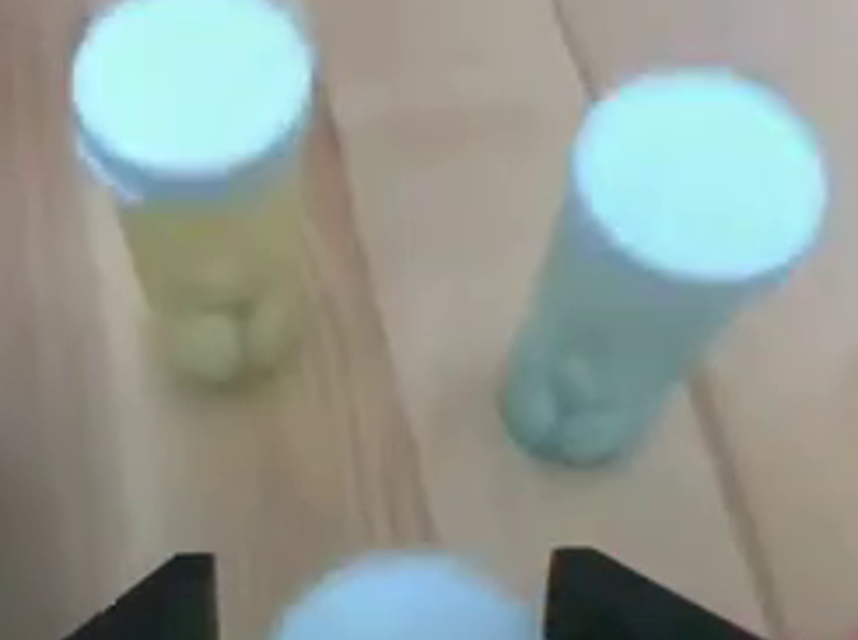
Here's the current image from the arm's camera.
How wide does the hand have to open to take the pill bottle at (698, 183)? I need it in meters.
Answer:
about 0.022 meters
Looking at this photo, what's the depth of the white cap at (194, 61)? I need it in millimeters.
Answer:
about 128 millimeters
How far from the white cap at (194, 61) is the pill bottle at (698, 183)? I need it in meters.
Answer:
about 0.057 meters
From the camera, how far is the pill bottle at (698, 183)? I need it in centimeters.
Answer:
about 12.0 centimeters
